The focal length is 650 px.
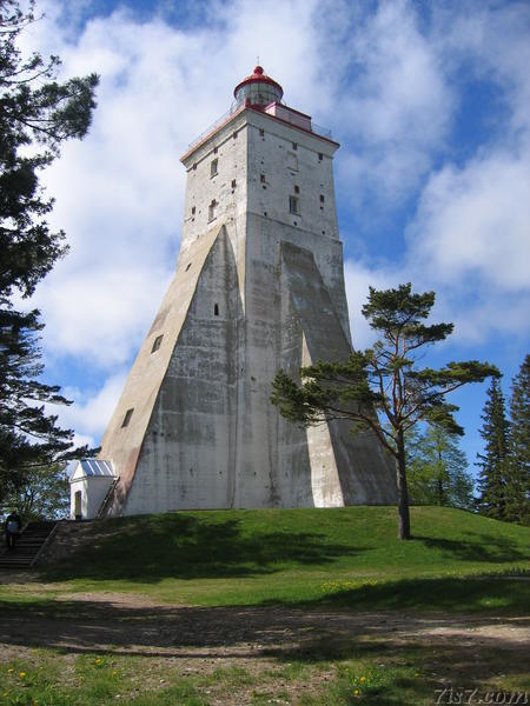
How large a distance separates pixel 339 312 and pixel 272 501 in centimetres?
1110

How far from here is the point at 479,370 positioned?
67.7 feet

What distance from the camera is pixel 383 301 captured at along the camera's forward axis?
21859 millimetres

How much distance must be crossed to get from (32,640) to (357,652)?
13.6 ft

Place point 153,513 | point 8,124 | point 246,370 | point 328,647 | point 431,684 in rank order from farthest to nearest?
point 246,370, point 153,513, point 8,124, point 328,647, point 431,684

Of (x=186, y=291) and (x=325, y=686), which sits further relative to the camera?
(x=186, y=291)

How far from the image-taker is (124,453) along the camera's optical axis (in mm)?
27750

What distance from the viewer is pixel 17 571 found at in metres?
19.4

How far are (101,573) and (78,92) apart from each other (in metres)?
13.0

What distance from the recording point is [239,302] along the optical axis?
31594mm

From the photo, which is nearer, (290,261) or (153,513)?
(153,513)

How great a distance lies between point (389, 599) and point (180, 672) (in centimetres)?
541

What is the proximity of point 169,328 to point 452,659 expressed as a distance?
84.0ft

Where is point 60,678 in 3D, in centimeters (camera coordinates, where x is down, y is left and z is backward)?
(325, 204, -645)

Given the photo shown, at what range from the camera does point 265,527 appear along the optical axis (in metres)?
22.3

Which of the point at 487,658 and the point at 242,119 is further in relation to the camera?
the point at 242,119

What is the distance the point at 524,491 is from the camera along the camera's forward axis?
128ft

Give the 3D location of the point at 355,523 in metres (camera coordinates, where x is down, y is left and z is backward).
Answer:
(6.08, -3.22, -23.09)

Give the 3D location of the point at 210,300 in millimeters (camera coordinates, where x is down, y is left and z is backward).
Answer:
(-2538, 2652, -31312)

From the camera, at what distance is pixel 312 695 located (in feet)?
19.2

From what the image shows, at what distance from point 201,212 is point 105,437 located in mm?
13577

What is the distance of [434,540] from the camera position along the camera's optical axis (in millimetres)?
21219

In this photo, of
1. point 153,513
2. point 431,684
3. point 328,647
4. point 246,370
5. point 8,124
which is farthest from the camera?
point 246,370
